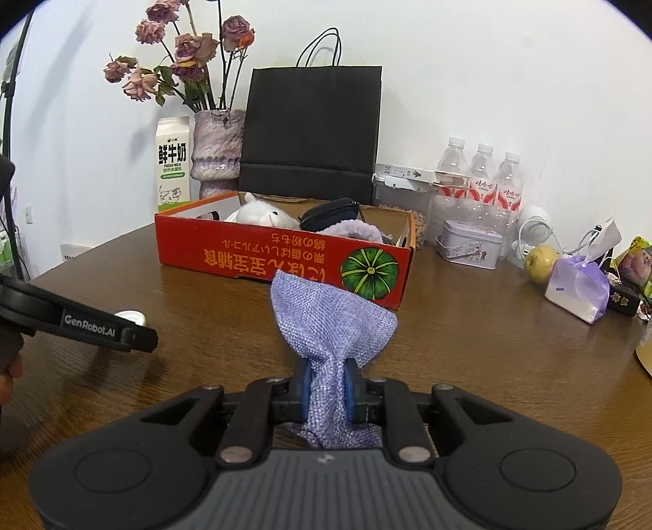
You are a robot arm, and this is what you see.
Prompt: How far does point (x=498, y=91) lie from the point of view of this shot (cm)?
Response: 44.9

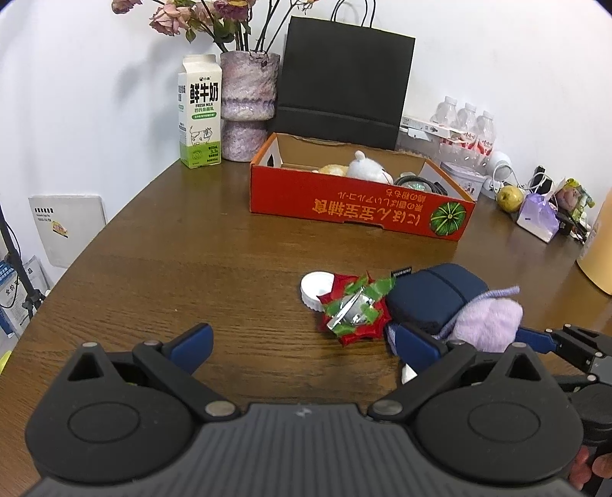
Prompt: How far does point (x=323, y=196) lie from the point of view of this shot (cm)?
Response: 37.1

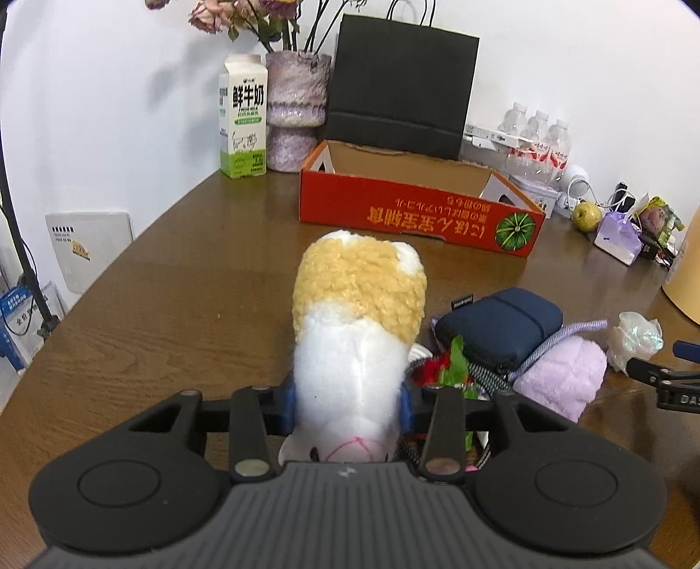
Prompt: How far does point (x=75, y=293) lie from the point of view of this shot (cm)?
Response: 93.0

